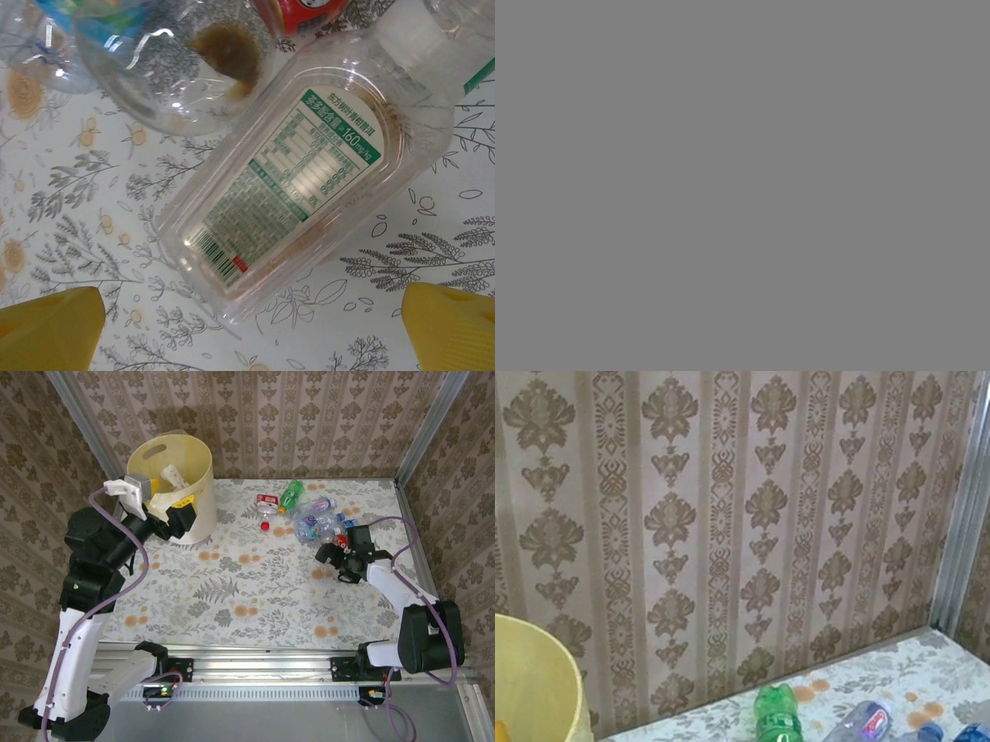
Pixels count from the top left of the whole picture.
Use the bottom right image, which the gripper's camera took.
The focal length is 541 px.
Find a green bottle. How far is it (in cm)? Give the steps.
Position in the image: (780, 731)
Edge pixels: (757, 741), (802, 737)
Apparent size = √((802 - 757)² + (741 - 737)²) = 45 px
Actual size ≈ 5.8 cm
Depth = focal length · actual size / apparent size = 541 · 5.8 / 45 = 69.7 cm
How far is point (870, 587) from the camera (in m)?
0.938
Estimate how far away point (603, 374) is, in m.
0.558
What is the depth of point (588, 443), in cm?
57.9
